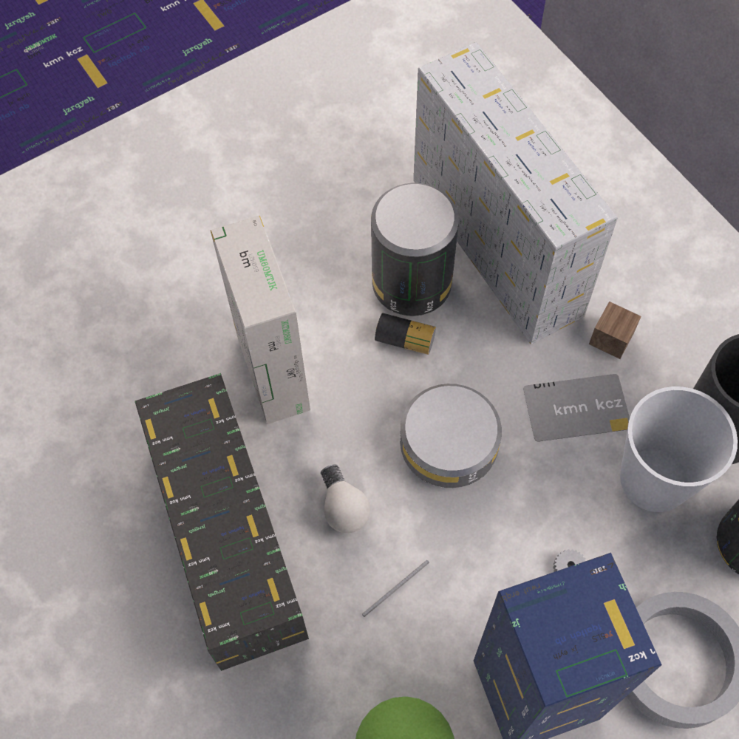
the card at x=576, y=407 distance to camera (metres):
0.95
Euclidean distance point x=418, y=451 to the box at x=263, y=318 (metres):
0.19
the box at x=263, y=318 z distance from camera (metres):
0.80
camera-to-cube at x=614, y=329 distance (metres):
0.95
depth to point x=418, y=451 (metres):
0.90
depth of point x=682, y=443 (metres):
0.91
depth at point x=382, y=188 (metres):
1.06
